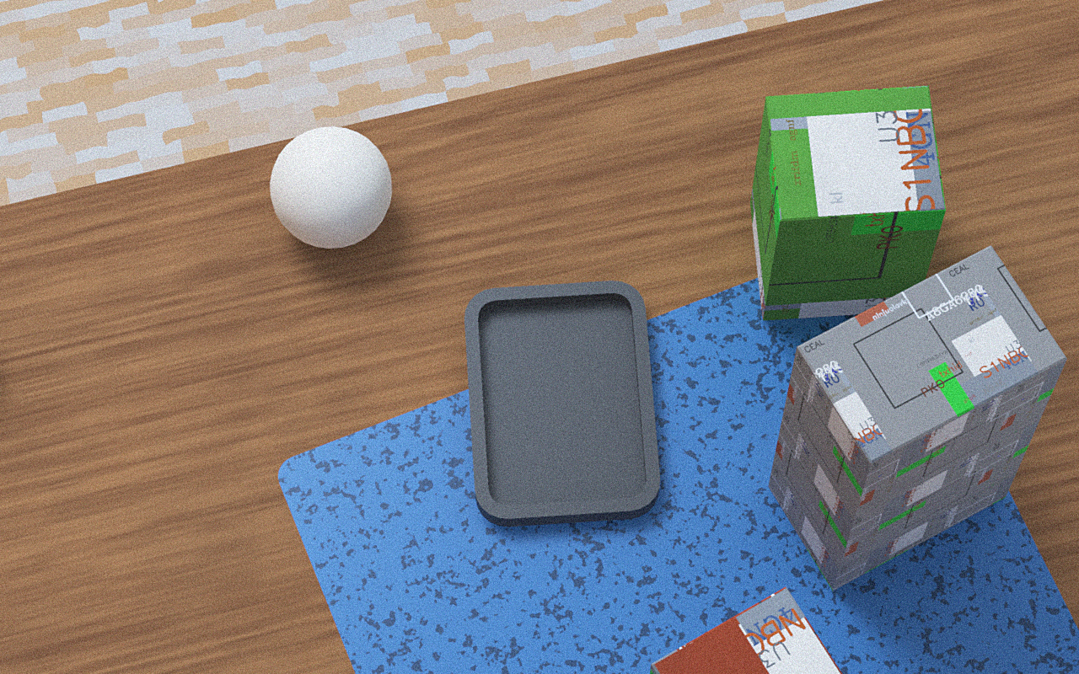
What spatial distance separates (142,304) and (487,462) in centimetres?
18.1

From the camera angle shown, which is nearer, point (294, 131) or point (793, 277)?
point (793, 277)

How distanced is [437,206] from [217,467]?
16.4cm

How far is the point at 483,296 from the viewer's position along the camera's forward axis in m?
1.324

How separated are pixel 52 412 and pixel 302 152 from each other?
6.58 inches

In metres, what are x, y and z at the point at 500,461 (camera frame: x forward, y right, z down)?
(1.302, -0.018, 0.057)

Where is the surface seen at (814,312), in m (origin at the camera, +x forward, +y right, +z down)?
(1.326, 0.128, -0.011)

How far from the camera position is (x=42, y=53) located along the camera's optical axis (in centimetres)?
226.1

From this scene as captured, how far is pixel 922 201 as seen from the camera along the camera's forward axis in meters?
1.229

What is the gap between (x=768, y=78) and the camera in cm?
137.9

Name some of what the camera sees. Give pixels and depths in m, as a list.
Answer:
- ball [330, 187]: 1.299 m

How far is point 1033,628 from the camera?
1.274 meters

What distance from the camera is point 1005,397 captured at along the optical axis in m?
1.141

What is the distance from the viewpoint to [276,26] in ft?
7.443

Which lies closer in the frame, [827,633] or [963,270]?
[963,270]

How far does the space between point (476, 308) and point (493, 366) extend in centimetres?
2.8

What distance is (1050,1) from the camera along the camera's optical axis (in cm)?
139.4

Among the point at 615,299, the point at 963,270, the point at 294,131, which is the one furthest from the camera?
the point at 294,131
